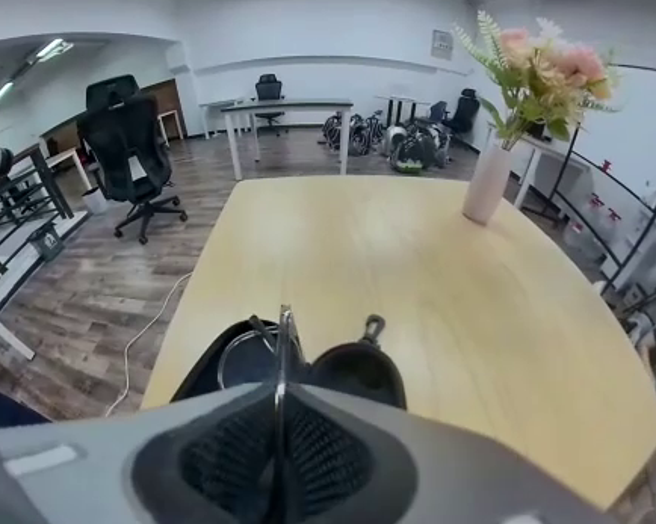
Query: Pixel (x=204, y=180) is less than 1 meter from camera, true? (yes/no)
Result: No
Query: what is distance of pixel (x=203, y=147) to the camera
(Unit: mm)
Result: Around 3534 millimeters.
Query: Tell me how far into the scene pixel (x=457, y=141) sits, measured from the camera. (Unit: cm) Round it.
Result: Roughly 449 centimeters from the viewpoint.
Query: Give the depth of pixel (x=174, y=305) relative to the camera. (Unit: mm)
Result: The camera is 1052 millimeters from pixel (x=174, y=305).
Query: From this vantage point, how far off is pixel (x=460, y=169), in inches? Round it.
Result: Close to 121 inches.
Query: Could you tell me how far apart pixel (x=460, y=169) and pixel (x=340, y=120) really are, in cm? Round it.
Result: That's roughly 192 centimeters.
